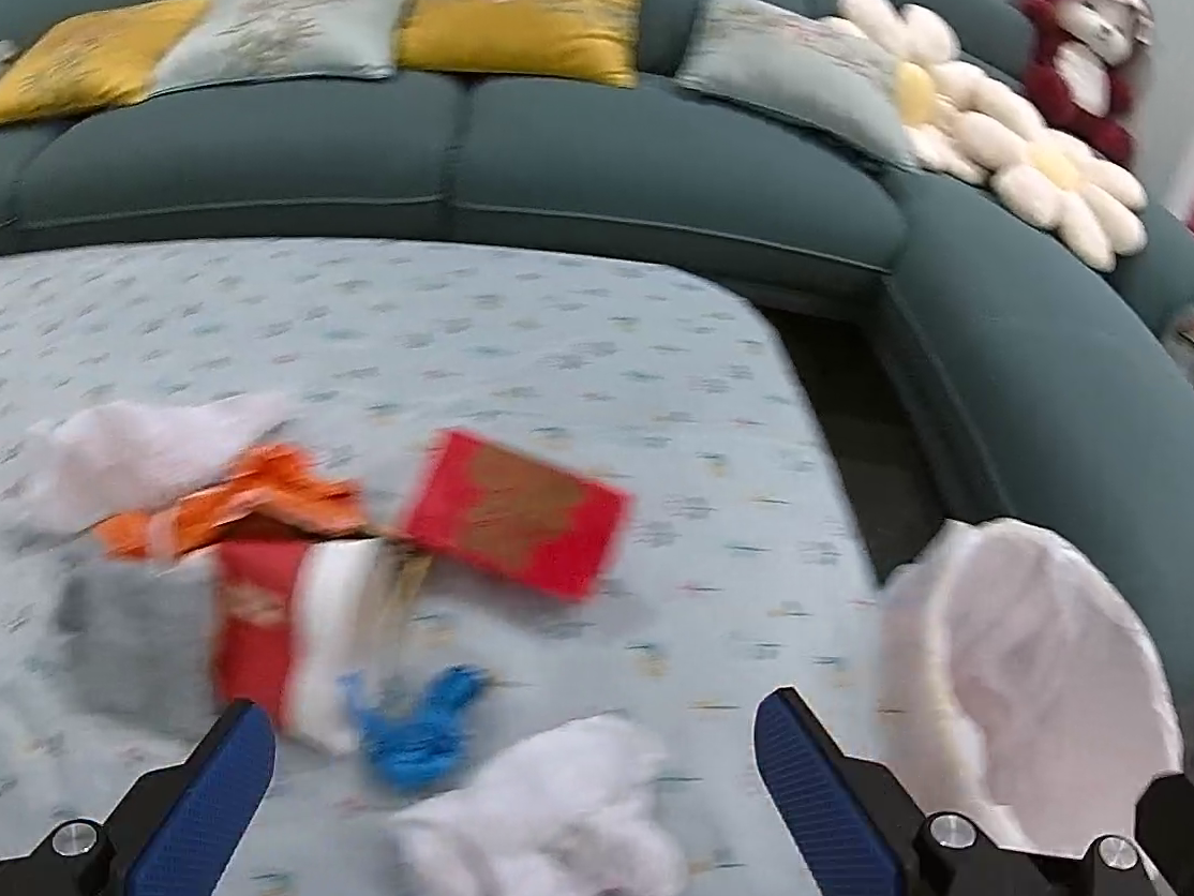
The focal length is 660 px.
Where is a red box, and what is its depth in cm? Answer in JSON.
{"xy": [519, 525], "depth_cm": 28.8}
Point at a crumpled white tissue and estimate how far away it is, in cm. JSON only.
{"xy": [551, 836], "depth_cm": 22.7}
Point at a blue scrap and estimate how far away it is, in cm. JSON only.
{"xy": [415, 729], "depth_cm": 24.5}
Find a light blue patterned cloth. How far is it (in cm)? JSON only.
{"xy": [508, 354], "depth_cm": 41.1}
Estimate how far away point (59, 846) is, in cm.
6.4
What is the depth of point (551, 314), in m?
0.44
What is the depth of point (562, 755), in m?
0.24
